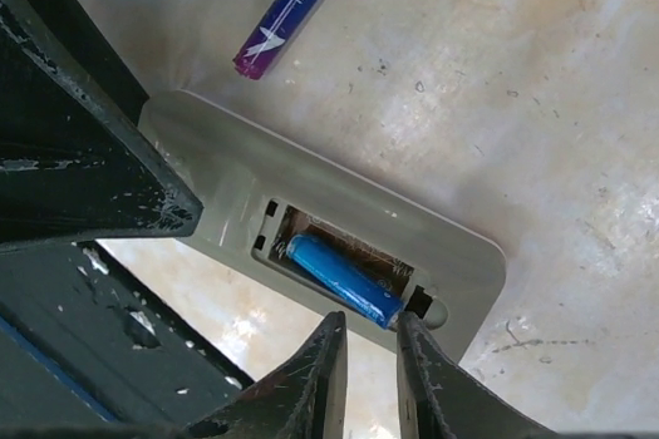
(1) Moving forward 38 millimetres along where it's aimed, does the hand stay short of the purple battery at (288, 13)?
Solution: Yes
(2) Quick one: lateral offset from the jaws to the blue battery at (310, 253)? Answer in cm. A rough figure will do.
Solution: left 2
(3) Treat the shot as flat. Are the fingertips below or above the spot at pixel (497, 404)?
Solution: Above
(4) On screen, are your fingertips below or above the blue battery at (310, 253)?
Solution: Below
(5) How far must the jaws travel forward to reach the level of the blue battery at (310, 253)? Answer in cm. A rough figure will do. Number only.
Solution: 3
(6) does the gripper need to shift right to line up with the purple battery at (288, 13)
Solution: No
